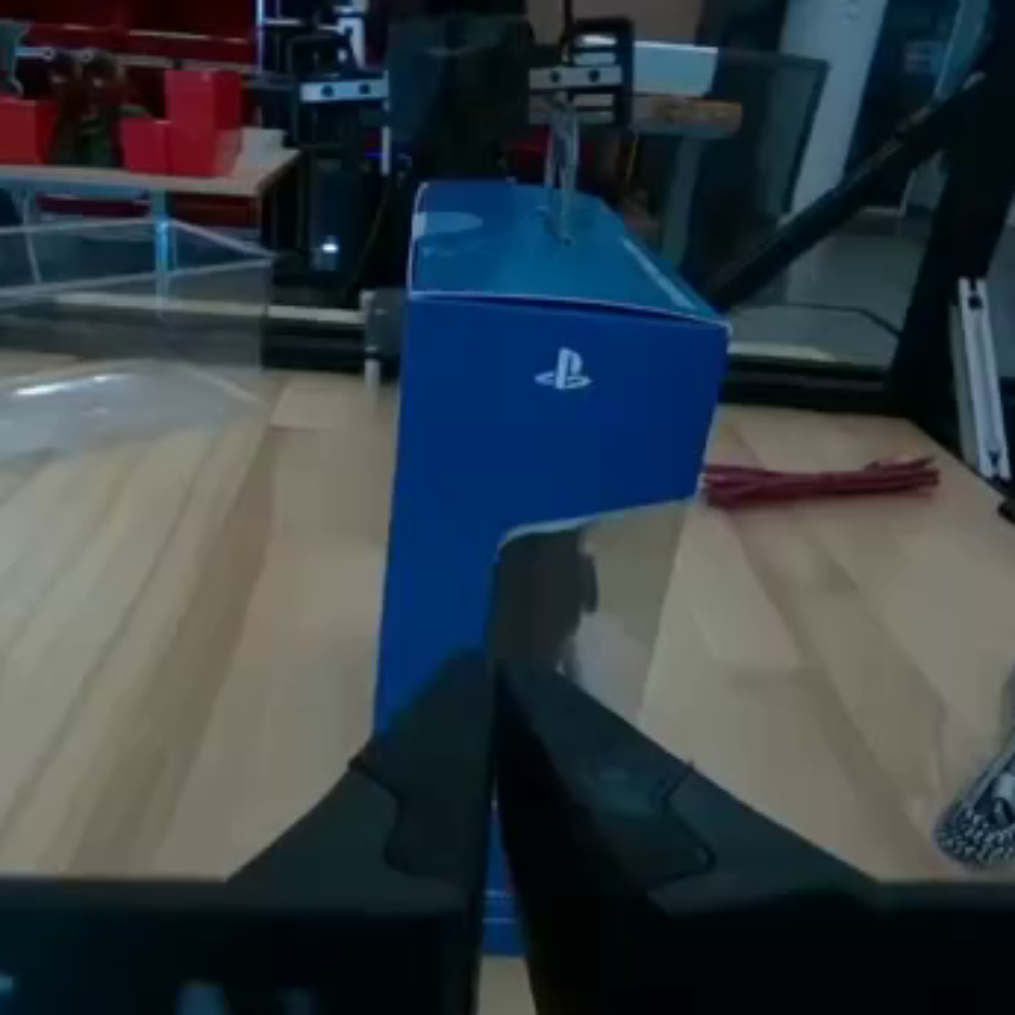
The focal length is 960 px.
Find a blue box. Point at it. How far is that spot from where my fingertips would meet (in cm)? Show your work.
Where the fingertips would meet: pixel (506, 705), depth ≈ 11.0 cm
Blue box: pixel (566, 342), depth ≈ 18.9 cm
Ahead = object depth − fingertip depth = 18.9 − 11.0 = 7.9 cm
Right of the fingertips ≈ 1.9 cm
Down from the fingertips ≈ -5.8 cm
Distance = √(ahead² + right² + down²) = √(7.9² + 1.9² + (-5.8)²) = 10.0 cm
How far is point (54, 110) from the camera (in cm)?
208.1
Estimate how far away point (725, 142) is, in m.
2.306
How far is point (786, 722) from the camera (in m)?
0.382
